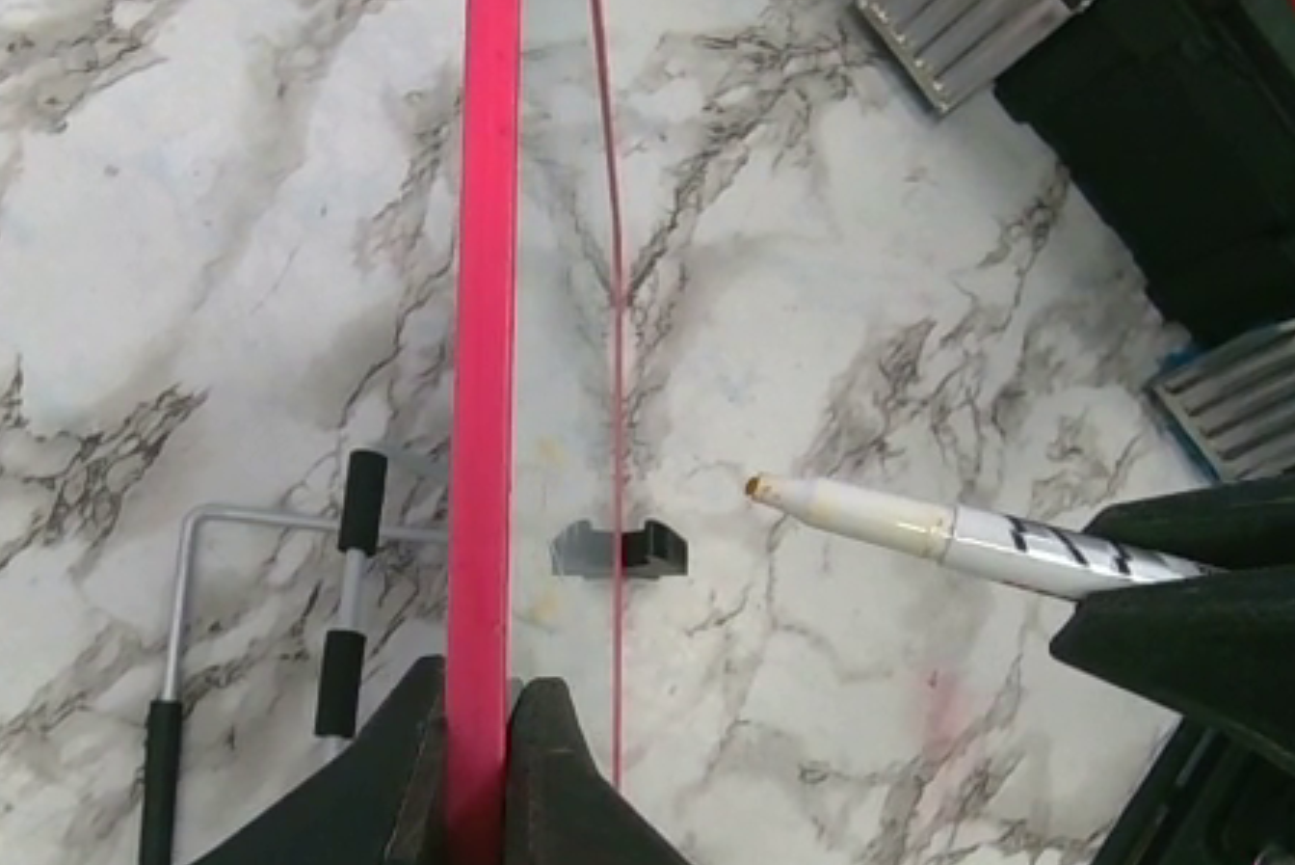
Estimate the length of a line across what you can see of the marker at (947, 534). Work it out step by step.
True span: about 5.7 cm
Edges: (750, 485), (1143, 584)
Span in the image = sqrt((1143 - 750)^2 + (584 - 485)^2) = 405 px
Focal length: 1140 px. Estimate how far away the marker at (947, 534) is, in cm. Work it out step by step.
Depth = focal length * true span / span in the image = 1140 * 5.7 / 405 = 16.0 cm
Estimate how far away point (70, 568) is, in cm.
35.4
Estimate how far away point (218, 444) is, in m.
0.375
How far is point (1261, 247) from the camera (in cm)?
46.4
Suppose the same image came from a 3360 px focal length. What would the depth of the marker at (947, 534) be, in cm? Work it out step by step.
Depth = focal length * true span / span in the image = 3360 * 5.7 / 405 = 47.3 cm
